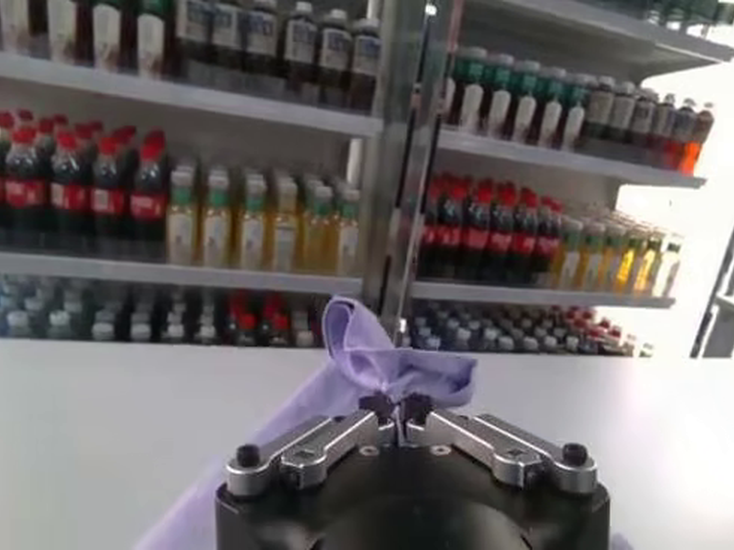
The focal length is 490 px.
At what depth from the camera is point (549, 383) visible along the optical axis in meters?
0.625

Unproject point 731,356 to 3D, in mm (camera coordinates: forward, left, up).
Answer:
(1316, -993, -222)

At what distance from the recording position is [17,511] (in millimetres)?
317

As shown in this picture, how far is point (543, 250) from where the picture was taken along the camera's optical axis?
4.243 ft

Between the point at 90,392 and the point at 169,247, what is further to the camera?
the point at 169,247

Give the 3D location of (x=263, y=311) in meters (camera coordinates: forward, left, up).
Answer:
(1.180, 0.248, -0.088)

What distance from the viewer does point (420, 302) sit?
1.471 meters

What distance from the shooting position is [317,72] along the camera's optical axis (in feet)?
3.471

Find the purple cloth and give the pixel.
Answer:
[372,360]

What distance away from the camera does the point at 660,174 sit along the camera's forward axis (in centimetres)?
132.7

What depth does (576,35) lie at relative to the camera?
130.2 cm

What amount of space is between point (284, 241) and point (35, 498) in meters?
0.793

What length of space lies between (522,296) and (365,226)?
0.460m

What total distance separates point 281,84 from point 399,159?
0.972 ft

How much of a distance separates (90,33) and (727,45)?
1.573 meters

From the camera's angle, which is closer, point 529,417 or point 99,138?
point 529,417

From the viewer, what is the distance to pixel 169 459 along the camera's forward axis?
1.268 feet

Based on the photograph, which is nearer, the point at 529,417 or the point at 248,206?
the point at 529,417
